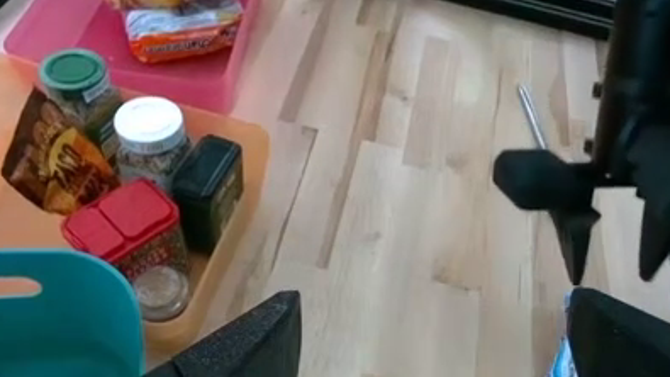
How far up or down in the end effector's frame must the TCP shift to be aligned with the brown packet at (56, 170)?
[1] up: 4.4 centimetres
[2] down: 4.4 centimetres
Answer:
[2] down: 4.4 centimetres
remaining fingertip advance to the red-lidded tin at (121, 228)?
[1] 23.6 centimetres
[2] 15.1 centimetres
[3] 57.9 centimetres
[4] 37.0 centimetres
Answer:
[1] 23.6 centimetres
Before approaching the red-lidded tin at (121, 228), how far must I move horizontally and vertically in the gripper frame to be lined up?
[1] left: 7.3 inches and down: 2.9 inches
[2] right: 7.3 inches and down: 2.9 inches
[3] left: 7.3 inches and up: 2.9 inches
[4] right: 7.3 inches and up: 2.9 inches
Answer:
[1] left: 7.3 inches and down: 2.9 inches
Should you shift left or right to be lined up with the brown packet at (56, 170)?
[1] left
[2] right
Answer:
[1] left
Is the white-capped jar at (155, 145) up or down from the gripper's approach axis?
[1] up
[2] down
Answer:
[2] down
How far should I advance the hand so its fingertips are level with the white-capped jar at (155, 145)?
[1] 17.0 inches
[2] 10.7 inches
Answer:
[2] 10.7 inches
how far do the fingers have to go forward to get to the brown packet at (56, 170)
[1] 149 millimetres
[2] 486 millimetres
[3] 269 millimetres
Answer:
[3] 269 millimetres
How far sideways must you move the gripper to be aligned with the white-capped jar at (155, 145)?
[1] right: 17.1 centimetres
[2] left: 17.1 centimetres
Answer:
[2] left: 17.1 centimetres
